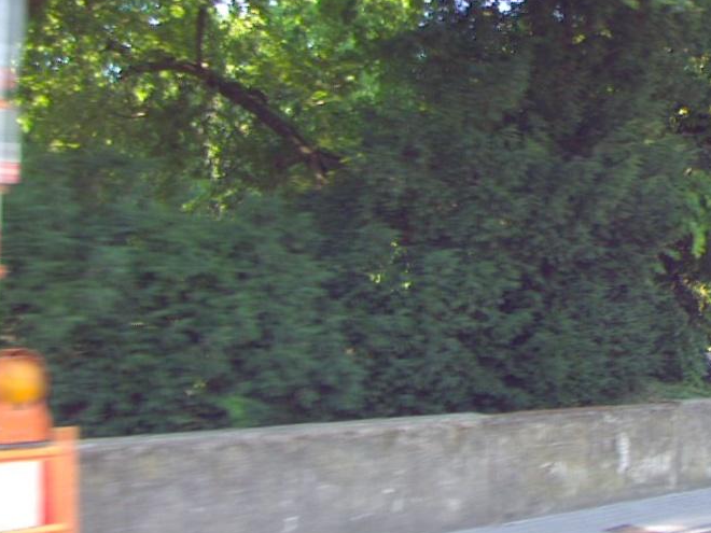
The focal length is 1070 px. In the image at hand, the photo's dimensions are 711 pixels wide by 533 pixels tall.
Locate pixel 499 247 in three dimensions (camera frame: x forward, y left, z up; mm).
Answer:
(9912, -1342, 169)

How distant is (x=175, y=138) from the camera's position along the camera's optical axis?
20482 millimetres

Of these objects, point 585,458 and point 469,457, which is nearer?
point 469,457

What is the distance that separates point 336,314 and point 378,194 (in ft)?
8.79

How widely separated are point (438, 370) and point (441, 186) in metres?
1.59

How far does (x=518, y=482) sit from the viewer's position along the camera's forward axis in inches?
310

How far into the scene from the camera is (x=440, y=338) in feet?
31.3

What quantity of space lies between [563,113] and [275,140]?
10.1 metres

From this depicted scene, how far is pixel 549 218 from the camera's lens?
981 cm

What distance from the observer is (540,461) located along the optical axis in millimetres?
8072

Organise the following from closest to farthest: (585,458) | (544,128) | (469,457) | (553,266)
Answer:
(469,457), (585,458), (544,128), (553,266)

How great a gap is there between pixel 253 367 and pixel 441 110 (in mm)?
3321

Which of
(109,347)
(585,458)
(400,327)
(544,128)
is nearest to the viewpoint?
(109,347)

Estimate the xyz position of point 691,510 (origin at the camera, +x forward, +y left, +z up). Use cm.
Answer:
(830, -267, -187)

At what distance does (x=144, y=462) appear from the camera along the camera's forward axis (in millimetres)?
5812

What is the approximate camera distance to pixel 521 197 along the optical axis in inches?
374

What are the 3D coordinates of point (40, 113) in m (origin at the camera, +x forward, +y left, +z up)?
(16.78, 4.82, 2.24)

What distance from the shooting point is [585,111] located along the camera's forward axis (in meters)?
11.1

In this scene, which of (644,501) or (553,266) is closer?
(644,501)

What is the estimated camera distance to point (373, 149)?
9.18 metres

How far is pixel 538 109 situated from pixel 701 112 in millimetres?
6204

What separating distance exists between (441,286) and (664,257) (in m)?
3.21
